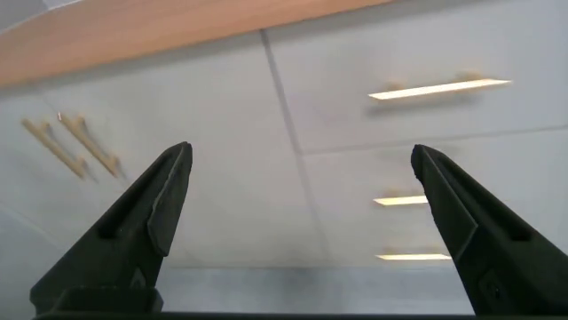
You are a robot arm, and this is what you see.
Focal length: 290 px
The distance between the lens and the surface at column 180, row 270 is 983 mm.
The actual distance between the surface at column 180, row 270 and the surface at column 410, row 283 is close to 722 mm.
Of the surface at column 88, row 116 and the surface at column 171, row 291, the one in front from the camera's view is the surface at column 88, row 116.
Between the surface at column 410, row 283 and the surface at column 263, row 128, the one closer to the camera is the surface at column 263, row 128.
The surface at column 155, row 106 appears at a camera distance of 458 mm.
